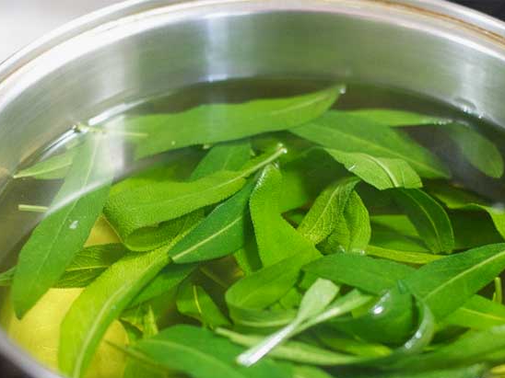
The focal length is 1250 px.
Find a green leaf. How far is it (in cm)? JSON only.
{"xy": [227, 121], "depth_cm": 40.2}
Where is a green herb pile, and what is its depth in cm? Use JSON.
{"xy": [287, 261], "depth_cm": 34.3}
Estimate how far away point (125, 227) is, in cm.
35.5
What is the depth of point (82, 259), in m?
0.354
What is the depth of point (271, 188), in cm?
36.6
